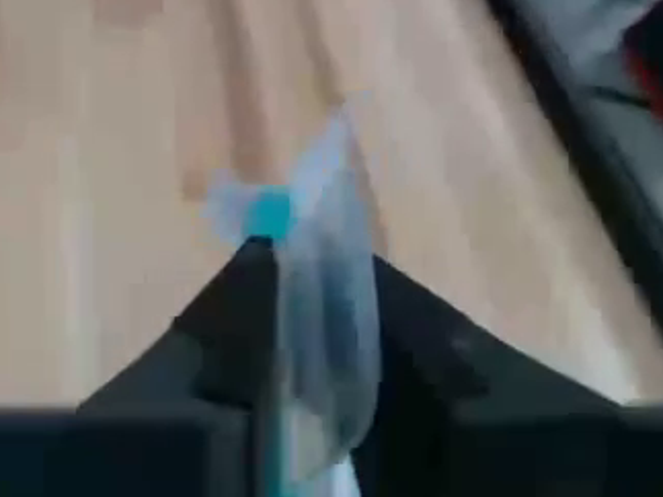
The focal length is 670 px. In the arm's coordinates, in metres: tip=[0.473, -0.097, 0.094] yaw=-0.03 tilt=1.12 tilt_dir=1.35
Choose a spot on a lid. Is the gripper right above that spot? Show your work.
Lid: pixel (317, 302)
Spot straight below the gripper: (174, 433)
Offset right in the image ≈ -0.008 m (as if seen from straight overhead; perspective puts the point's pixel right of the landing spot)
Offset up in the image ≈ -0.015 m (as if seen from straight overhead; perspective puts the point's pixel above the landing spot)
Image right, in the arm's axes = (cos(yaw), sin(yaw)) = (cos(-0.03), sin(-0.03)) = (1.000, -0.030)
Image up, in the arm's axes = (-sin(yaw), cos(yaw)) = (0.030, 1.000)
Move = offset right · image right + offset up · image up = -0.008 · (1.000, -0.030) + (-0.015) · (0.030, 1.000) = (-0.008, -0.015) m
Target = tip + move = (0.473, -0.097) + (-0.008, -0.015) = (0.465, -0.112) m
Length of the move = √((-0.008)² + (-0.015)²) = 0.017 m
Lined up (within 0.02 m)? 0.017 < 0.02, so yes
